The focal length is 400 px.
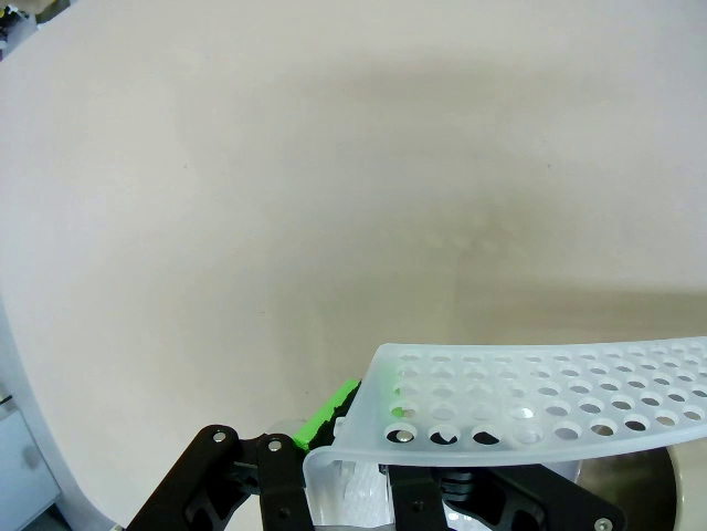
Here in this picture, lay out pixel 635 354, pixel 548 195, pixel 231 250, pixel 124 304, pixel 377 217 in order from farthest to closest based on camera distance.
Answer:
pixel 124 304, pixel 231 250, pixel 377 217, pixel 548 195, pixel 635 354

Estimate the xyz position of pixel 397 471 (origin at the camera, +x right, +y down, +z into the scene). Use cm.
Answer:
(1.0, 4.6, 8.4)

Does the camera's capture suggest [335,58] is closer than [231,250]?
Yes

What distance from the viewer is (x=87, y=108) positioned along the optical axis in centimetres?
21.2

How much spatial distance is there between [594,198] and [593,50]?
6.3 cm

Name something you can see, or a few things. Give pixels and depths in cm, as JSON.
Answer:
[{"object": "lattice wall", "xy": [530, 399], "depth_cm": 10.6}]

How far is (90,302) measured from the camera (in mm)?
262

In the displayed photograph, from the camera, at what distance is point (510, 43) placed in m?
0.136

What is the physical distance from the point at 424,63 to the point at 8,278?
1.417 feet

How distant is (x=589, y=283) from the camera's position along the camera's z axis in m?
0.155

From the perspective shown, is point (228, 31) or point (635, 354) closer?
point (635, 354)

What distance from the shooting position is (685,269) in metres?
0.138

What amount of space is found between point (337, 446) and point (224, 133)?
159 mm

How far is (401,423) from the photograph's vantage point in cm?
9.9

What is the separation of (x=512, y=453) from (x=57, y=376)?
1.371 ft

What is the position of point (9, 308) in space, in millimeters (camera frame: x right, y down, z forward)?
(-378, 41, 322)

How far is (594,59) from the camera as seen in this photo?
127 mm

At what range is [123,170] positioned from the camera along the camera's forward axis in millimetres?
215
